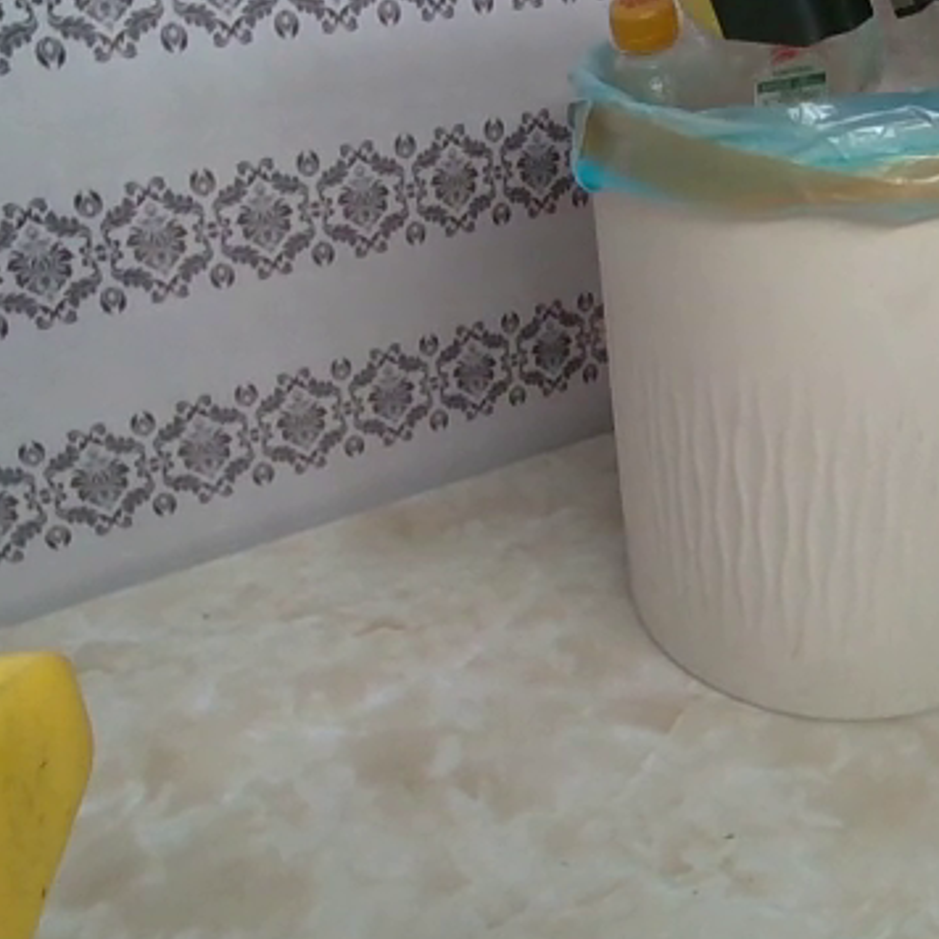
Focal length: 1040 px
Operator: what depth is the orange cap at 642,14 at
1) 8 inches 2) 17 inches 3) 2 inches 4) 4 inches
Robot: 2) 17 inches
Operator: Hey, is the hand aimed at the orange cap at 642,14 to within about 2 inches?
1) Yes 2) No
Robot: 1) Yes
